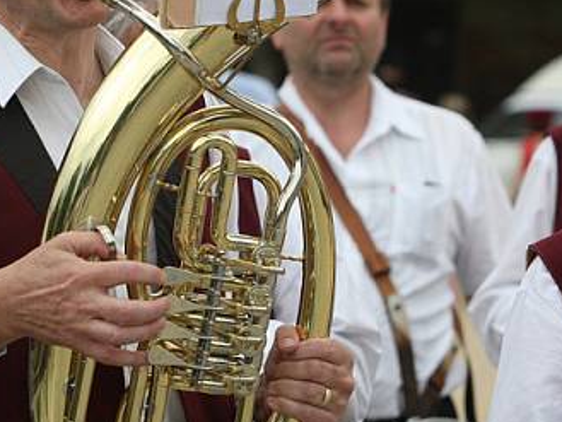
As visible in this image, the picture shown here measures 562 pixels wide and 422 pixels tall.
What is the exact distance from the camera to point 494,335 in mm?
9877

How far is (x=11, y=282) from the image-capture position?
587 centimetres

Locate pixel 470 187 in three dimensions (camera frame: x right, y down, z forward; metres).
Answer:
(0.48, -0.06, 11.63)

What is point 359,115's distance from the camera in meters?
12.0

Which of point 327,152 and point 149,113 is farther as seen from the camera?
point 327,152

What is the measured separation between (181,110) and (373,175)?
5.51m

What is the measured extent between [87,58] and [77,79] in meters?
0.06

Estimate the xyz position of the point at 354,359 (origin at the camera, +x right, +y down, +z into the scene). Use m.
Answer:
(0.11, 0.22, 6.80)

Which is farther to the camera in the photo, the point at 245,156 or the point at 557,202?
the point at 557,202

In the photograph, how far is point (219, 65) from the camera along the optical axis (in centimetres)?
616

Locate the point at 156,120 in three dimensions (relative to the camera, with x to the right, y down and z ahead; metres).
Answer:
(-0.17, -0.12, 6.07)

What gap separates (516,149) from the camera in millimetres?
31357

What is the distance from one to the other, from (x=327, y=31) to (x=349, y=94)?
0.24m

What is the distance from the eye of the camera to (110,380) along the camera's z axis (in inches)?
254

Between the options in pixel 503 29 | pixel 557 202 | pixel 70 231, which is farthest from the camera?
pixel 503 29

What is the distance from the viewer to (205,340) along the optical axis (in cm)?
618

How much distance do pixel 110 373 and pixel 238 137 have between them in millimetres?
3477

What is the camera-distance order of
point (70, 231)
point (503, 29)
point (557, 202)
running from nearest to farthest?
1. point (70, 231)
2. point (557, 202)
3. point (503, 29)

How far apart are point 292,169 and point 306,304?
0.36m

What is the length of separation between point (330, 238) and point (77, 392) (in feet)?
1.74

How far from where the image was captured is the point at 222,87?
616 cm

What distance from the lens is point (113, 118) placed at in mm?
6034
